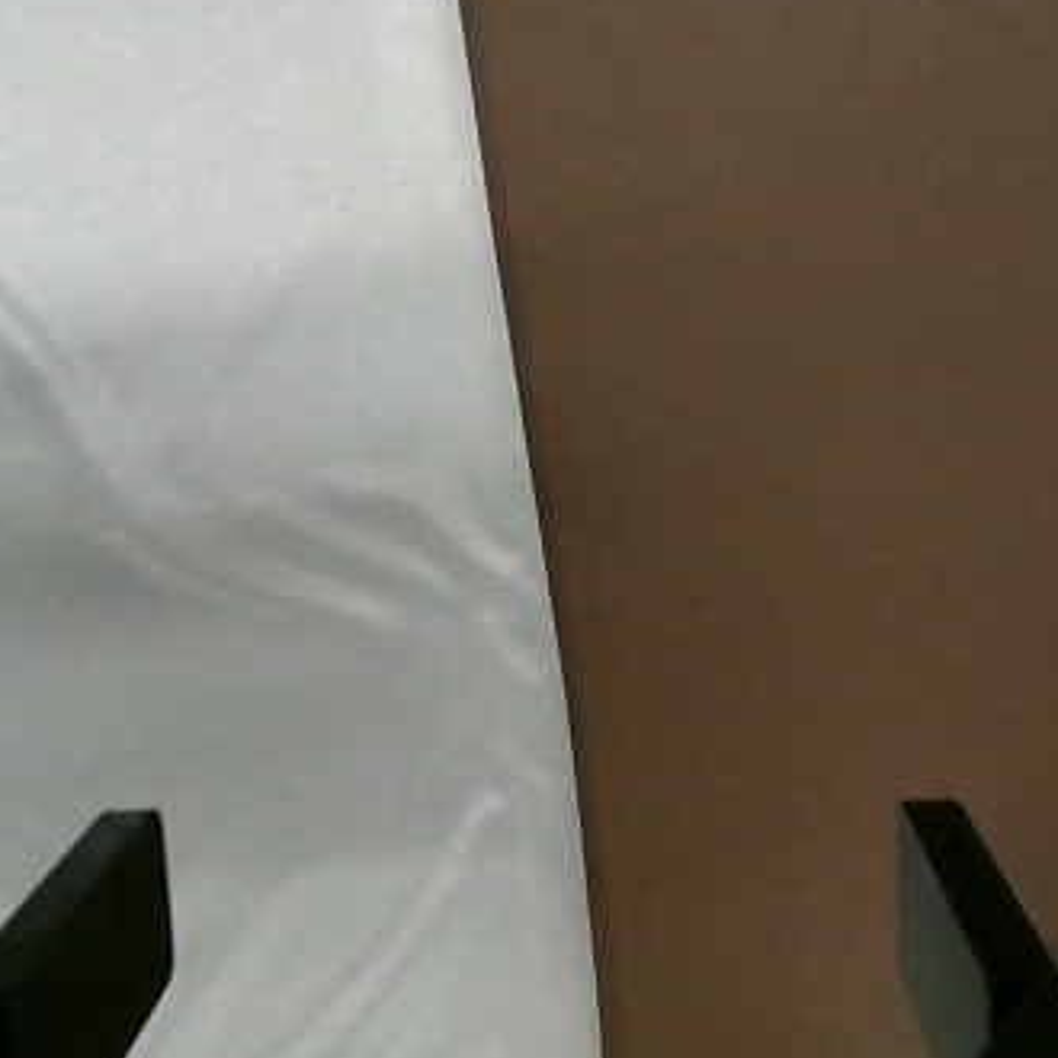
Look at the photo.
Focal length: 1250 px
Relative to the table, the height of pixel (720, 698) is 0.0 cm.
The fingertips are 40.8 cm off the table.
